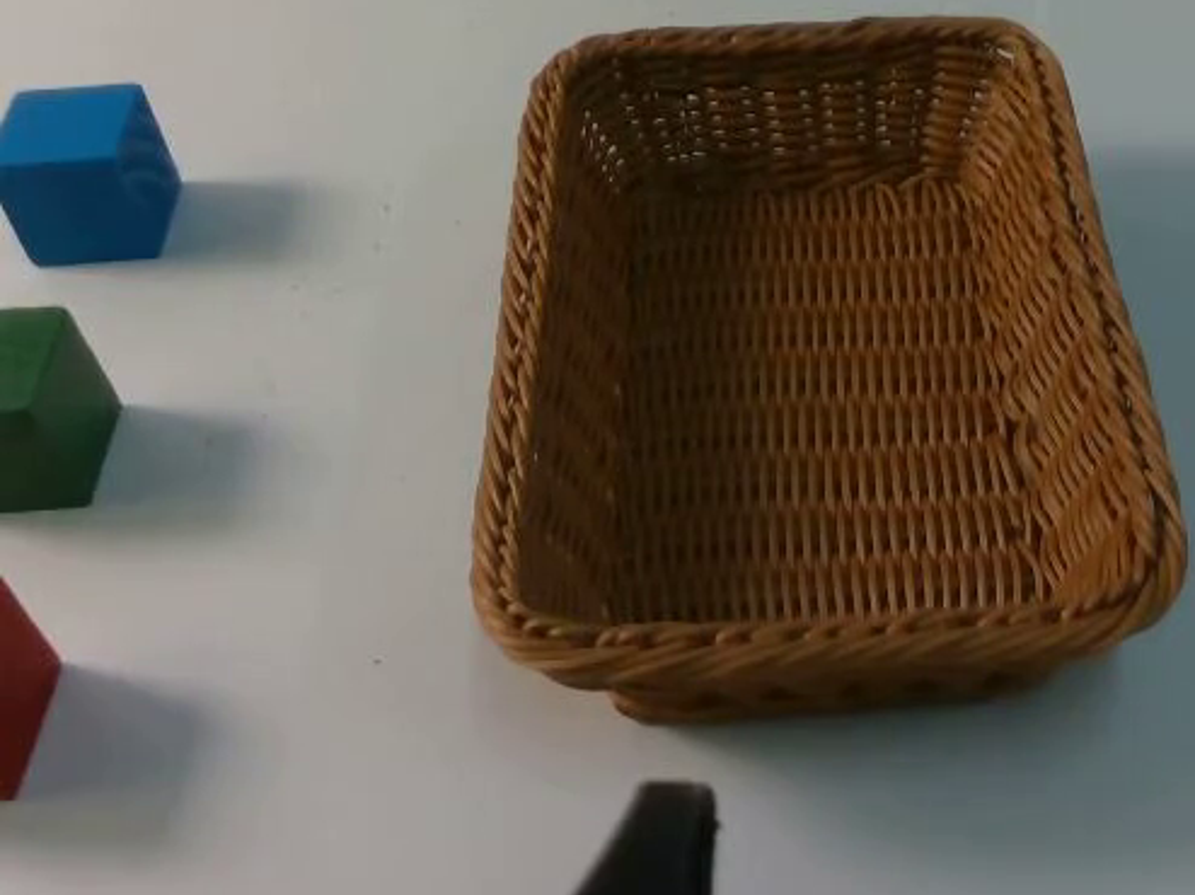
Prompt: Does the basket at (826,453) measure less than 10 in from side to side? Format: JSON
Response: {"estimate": true}

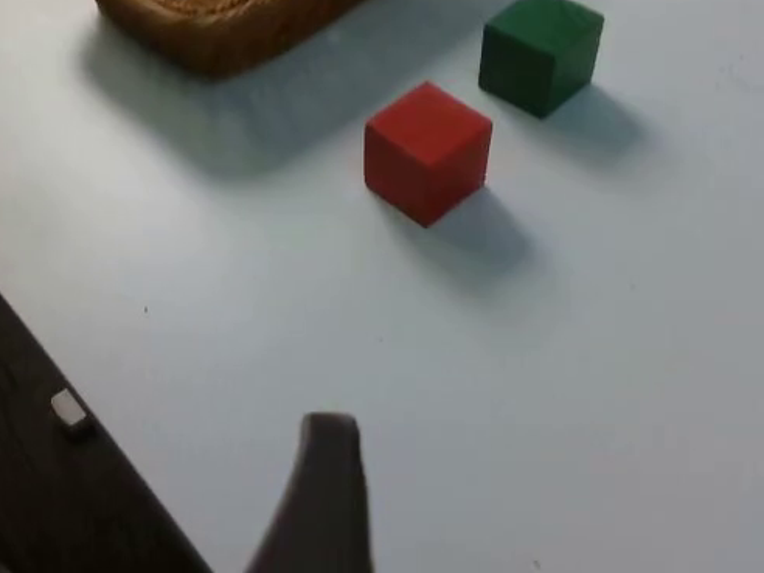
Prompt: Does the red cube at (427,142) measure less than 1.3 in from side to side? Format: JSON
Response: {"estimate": false}

